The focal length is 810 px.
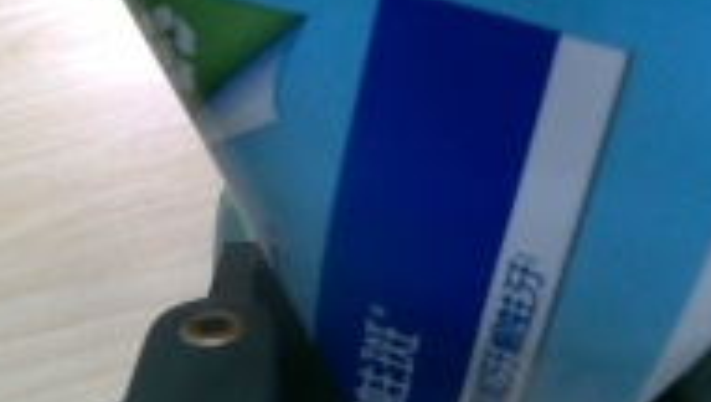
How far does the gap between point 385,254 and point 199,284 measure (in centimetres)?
20.5

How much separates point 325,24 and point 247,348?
0.107 ft

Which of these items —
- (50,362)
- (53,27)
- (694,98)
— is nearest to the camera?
(694,98)

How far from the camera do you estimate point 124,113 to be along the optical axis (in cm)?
29.6

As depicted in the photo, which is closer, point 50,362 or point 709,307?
point 709,307

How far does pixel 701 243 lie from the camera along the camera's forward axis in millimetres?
56

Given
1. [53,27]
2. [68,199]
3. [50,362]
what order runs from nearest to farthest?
[50,362] < [68,199] < [53,27]

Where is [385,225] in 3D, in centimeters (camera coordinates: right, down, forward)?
(0.2, 0.2, 6.1)

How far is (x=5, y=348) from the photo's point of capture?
233 millimetres

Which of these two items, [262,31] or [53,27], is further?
[53,27]

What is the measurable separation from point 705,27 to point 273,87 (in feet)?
0.093

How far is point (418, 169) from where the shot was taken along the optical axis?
0.058 metres

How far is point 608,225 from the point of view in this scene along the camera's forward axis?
2.23 inches

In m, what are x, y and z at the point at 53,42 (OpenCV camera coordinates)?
(-0.118, -0.062, 0.309)

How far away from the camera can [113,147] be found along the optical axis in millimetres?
285

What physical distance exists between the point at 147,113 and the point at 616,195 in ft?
0.865

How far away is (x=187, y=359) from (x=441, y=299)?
0.023 metres

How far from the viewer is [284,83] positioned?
0.186ft

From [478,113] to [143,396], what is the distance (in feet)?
0.116

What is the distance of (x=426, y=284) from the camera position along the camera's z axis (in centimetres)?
6.3

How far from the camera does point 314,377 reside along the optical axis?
0.079 meters

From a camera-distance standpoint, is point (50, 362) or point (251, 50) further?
point (50, 362)

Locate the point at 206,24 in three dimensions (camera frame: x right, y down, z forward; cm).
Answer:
(-1.0, -1.2, 5.6)
